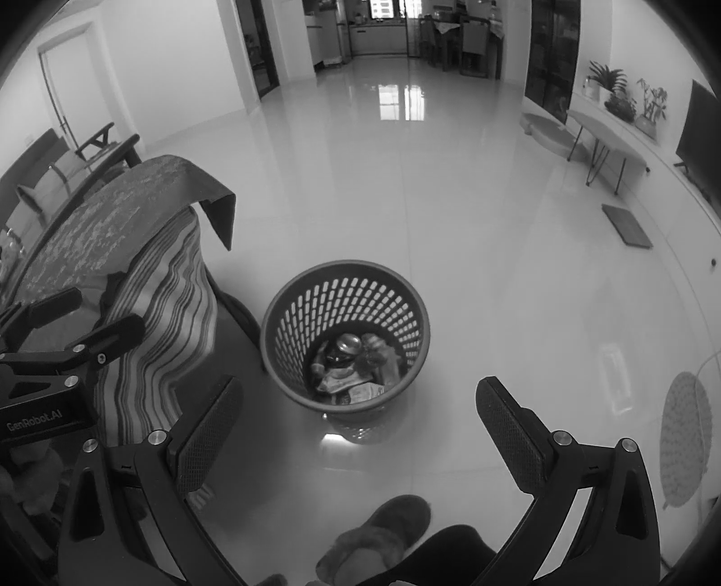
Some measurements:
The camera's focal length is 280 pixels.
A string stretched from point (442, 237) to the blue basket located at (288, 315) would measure 58.9 centimeters.
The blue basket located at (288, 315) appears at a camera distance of 47.8 centimeters.
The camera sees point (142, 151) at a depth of 215.4 centimeters.
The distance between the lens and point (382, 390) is 50.5 centimeters.
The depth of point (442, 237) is 85.4 centimeters.
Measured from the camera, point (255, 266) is 86.3 centimeters away.
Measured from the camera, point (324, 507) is 46.4 centimeters away.
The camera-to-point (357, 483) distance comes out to 49.2 centimeters.
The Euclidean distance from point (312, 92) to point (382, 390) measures 285.9 centimeters.
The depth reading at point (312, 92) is 221.4 centimeters.
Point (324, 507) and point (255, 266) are 72.4 centimeters apart.
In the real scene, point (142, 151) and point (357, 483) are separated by 364.4 centimeters, point to point.
